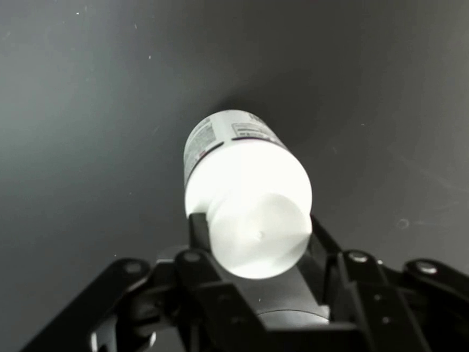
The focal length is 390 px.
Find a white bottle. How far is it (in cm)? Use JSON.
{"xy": [249, 189], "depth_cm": 15.4}
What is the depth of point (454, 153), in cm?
29.1
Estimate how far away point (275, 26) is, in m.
0.252
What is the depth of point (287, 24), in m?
0.252
